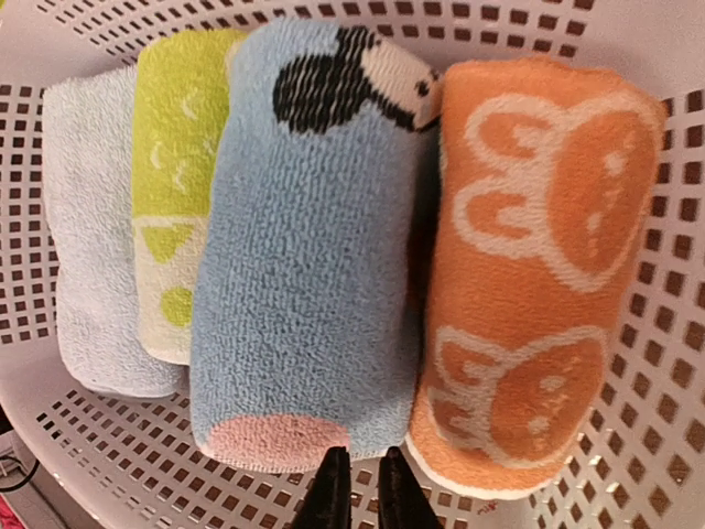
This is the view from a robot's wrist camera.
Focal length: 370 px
Hey, which is nearer the camera, the spot at pixel (x=210, y=254) or the spot at pixel (x=58, y=418)?
[A] the spot at pixel (x=210, y=254)
[B] the spot at pixel (x=58, y=418)
A
In the actual world, the spot at pixel (x=641, y=438) is how far from the spot at pixel (x=159, y=292)?
[A] 34.9cm
[B] 16.9cm
[C] 72.0cm
[D] 8.2cm
B
If you measured straight from the spot at pixel (x=209, y=378) to the spot at pixel (x=58, y=418) with a ruler, what would you get?
[A] 34.0cm
[B] 16.6cm
B
Say how far the spot at pixel (x=362, y=374) is from the spot at pixel (x=508, y=401).
[A] 4.2cm
[B] 14.5cm
[C] 7.8cm
A
